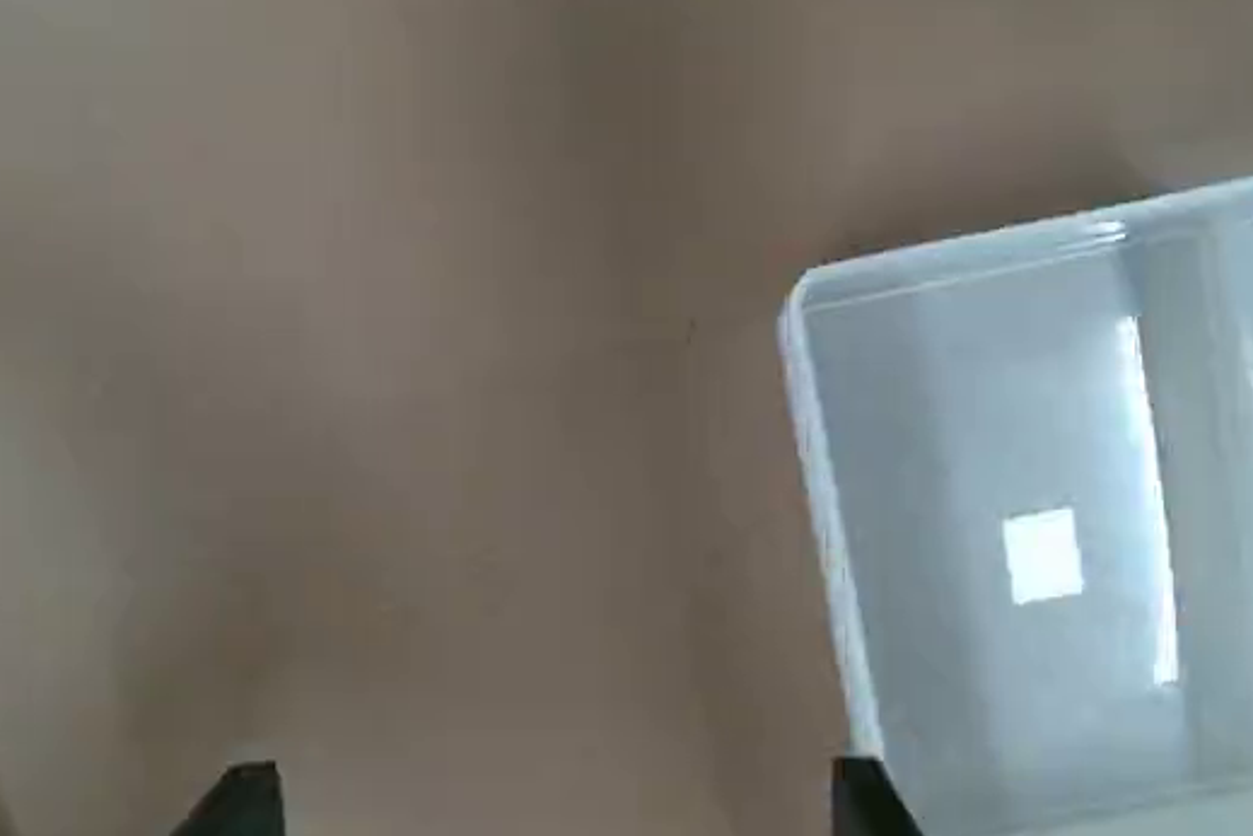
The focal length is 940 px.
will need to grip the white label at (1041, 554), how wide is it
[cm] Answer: I'd put it at 3.6 centimetres.
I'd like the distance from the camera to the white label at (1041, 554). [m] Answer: Close to 0.476 metres.
